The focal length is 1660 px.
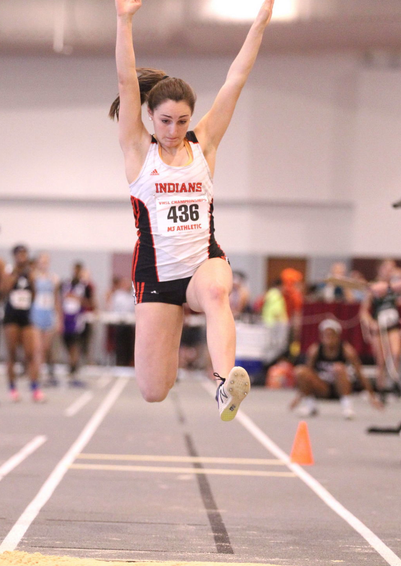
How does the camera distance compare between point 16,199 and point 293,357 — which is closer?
point 293,357

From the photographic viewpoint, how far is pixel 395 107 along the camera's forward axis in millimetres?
31816

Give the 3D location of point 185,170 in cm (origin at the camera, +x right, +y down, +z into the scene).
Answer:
(-6, -48, 708)

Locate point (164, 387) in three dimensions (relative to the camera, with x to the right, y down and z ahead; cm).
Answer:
(-15, 45, 712)

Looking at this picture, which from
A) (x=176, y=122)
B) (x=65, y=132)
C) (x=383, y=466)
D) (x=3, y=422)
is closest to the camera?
(x=176, y=122)

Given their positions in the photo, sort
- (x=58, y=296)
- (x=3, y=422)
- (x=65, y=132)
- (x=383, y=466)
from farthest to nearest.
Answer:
(x=65, y=132)
(x=58, y=296)
(x=3, y=422)
(x=383, y=466)

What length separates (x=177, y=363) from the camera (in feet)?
24.3

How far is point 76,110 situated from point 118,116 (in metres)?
23.8

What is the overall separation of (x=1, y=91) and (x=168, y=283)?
939 inches

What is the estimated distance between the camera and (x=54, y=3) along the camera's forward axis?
20529mm

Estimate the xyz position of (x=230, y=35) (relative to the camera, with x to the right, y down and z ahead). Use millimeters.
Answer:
(380, -3107, 20765)

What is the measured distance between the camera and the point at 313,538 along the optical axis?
7.02 meters

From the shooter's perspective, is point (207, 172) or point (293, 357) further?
point (293, 357)

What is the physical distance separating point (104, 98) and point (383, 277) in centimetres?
1032

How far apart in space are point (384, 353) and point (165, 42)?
517 centimetres

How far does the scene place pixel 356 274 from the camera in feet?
92.5

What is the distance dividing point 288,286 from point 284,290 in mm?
299

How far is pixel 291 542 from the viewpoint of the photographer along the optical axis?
6855 mm

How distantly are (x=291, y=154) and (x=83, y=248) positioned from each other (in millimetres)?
4509

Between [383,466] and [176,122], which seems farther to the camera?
[383,466]

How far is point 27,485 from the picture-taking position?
8953 mm

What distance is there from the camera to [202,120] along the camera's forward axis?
7.66 metres

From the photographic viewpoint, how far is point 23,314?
60.7 ft
